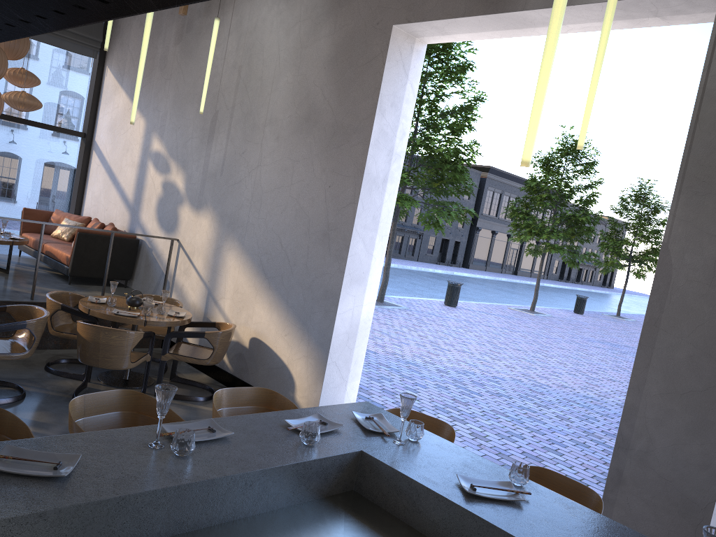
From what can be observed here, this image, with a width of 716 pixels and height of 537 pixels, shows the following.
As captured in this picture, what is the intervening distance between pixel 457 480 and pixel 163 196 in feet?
21.6

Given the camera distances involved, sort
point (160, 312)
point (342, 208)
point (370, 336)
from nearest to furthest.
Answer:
point (342, 208) < point (160, 312) < point (370, 336)

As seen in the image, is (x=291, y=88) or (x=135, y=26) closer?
(x=291, y=88)

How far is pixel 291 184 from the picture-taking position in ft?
20.7

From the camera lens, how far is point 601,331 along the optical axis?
21.0 metres

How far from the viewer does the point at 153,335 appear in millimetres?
5875

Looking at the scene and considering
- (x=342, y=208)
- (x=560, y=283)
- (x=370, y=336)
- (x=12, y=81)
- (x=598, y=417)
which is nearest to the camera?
(x=342, y=208)

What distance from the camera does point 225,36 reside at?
7.40 metres

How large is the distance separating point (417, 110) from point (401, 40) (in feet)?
32.8

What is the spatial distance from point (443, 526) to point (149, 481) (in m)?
1.10

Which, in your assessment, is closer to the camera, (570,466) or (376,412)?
(376,412)

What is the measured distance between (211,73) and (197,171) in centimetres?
121

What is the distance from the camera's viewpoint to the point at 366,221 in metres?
5.75

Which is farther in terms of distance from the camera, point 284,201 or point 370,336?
point 370,336

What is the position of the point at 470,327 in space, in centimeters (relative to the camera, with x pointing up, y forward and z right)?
(-149, 1560, 284)

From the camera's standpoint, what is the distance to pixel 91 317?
6.02m

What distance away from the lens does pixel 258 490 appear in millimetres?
2300

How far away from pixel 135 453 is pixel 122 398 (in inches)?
34.0

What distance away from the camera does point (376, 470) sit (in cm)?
261

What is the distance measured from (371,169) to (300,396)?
88.9 inches

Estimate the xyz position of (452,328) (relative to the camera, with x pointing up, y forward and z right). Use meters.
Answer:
(-1.44, 14.72, 2.23)

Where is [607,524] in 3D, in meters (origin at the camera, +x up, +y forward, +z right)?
(-0.99, 2.40, 0.97)

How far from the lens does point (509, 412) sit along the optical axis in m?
8.21
